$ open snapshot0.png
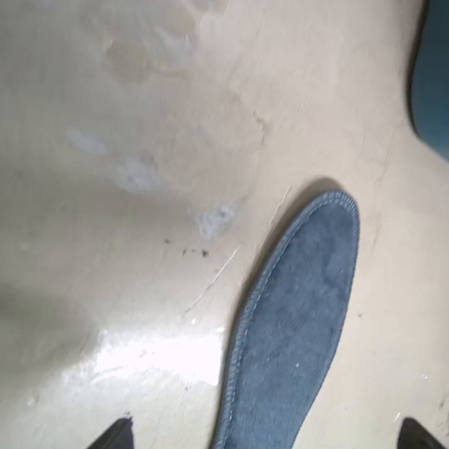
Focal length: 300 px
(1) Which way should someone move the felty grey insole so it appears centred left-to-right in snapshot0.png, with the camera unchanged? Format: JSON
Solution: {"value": "left"}
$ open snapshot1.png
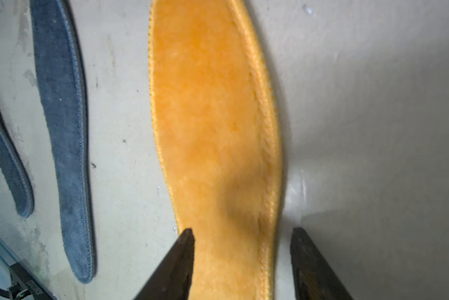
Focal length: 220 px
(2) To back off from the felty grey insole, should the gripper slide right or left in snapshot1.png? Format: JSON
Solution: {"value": "right"}
